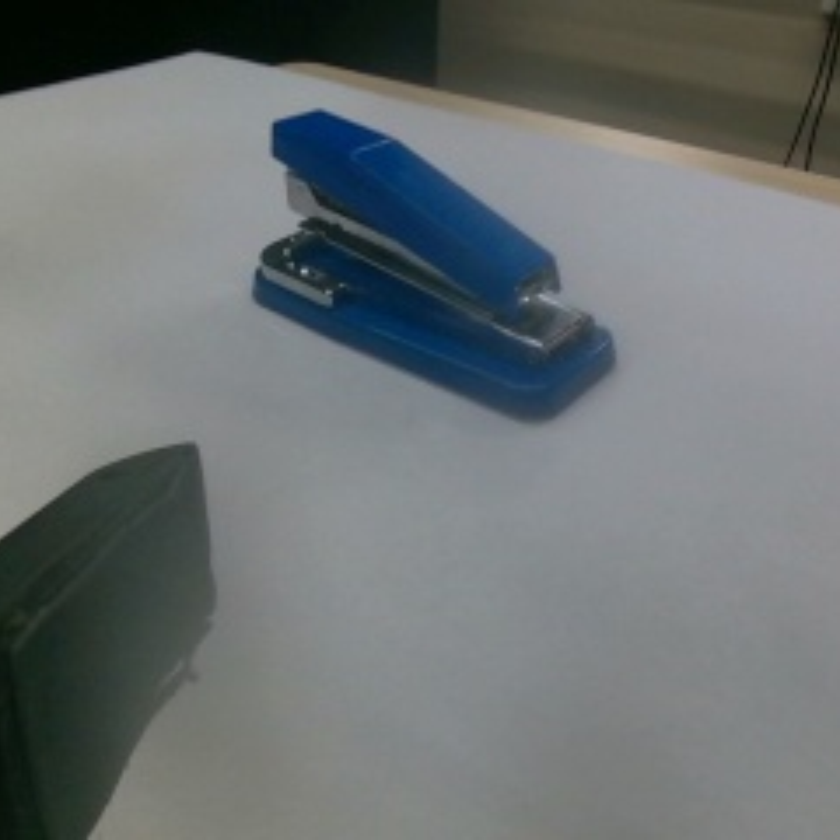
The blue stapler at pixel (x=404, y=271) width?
approx. 5.9 centimeters

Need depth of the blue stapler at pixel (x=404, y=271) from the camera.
approx. 25.2 centimeters

